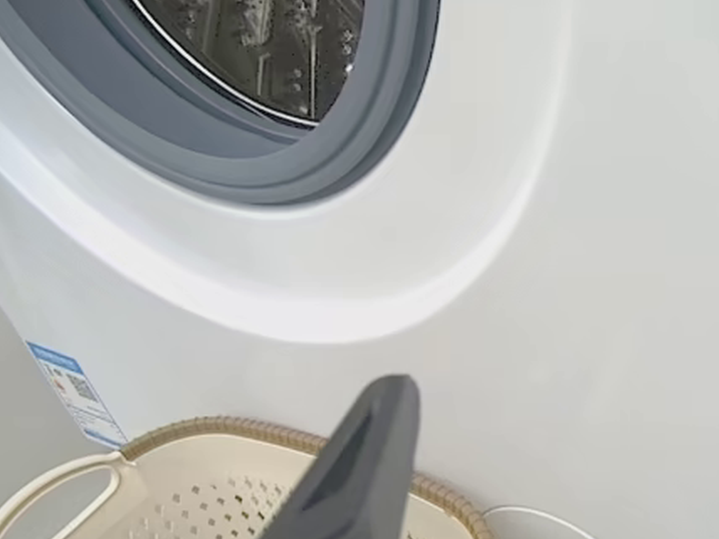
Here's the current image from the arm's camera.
the surface at (x=128, y=165) z distance from camera: 547 mm
more distant of the surface at (x=219, y=220) / the surface at (x=242, y=481): the surface at (x=242, y=481)
the surface at (x=345, y=284) distance from lens: 475 mm
depth of the surface at (x=76, y=301): 647 mm
nearer of the surface at (x=671, y=200) and the surface at (x=34, y=412): the surface at (x=671, y=200)
true distance the surface at (x=345, y=284) to the surface at (x=128, y=165): 162 mm
spatial distance the surface at (x=242, y=481) to the surface at (x=219, y=220): 197 mm
d(the surface at (x=34, y=412), the surface at (x=671, y=200)): 768 mm
